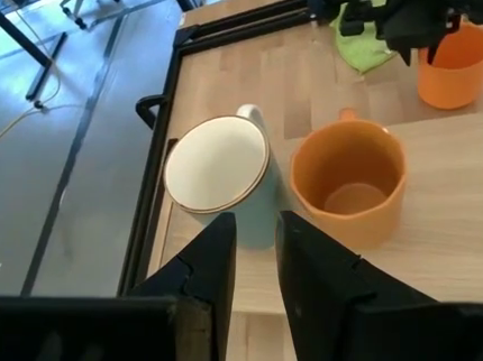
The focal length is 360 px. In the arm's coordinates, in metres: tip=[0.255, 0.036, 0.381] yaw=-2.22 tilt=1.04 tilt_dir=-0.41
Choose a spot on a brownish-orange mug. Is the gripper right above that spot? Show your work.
Brownish-orange mug: pixel (348, 170)
Spot straight below the gripper: (350, 358)
Error right in the image ≈ 0.033 m
Error up in the image ≈ 0.149 m
Image right, in the arm's axes = (cos(yaw), sin(yaw)) = (cos(-2.22), sin(-2.22)) = (-0.605, -0.797)
Image up, in the arm's axes = (-sin(yaw), cos(yaw)) = (0.797, -0.605)
Move = error right · image right + error up · image up = 0.033 · (-0.605, -0.797) + 0.149 · (0.797, -0.605) = (0.099, -0.116) m
New position = tip + move = (0.255, 0.036) + (0.099, -0.116) = (0.354, -0.080) m
Length of the move = √(0.099² + (-0.116)²) = 0.153 m
Lined up (within 0.02 m)? 0.153 ≥ 0.02, so no
